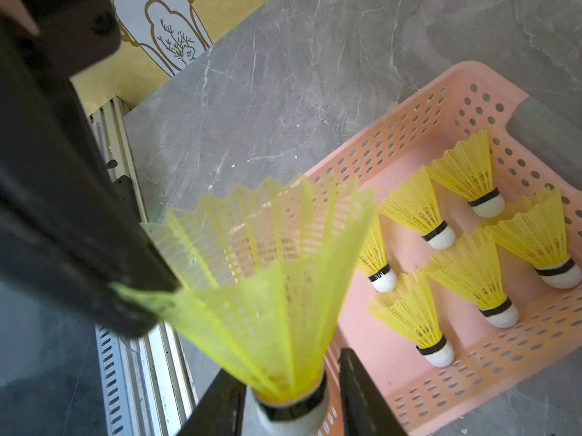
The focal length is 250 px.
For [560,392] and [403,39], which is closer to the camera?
[560,392]

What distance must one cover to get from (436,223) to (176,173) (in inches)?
15.40

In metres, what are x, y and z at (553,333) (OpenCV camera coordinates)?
(0.189, 0.078, 0.180)

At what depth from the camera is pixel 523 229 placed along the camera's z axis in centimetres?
22.2

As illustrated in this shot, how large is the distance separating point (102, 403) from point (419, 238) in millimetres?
460

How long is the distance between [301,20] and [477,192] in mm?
392

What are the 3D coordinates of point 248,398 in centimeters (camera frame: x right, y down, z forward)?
(-4.9, 19.5, 28.4)

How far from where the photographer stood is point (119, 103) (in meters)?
0.53

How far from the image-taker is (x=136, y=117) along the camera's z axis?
506 millimetres

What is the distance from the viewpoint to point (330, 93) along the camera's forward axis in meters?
0.38

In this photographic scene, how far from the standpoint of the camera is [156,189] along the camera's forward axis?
42.8cm

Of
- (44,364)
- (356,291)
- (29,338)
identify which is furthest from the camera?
(29,338)

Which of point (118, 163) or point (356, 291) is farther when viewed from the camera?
point (118, 163)

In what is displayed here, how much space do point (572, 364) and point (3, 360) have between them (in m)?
0.77

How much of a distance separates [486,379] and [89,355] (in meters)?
0.49

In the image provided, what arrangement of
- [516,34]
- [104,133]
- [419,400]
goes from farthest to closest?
[104,133]
[516,34]
[419,400]

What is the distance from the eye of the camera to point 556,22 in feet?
1.01

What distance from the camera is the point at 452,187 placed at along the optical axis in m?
0.26

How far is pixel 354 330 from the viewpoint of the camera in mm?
272

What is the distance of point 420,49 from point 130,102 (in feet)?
1.90

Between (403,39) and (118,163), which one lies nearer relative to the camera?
(403,39)

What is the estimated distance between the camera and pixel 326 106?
0.37m

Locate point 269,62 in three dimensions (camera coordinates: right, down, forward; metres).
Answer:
(-0.038, -0.254, 0.436)
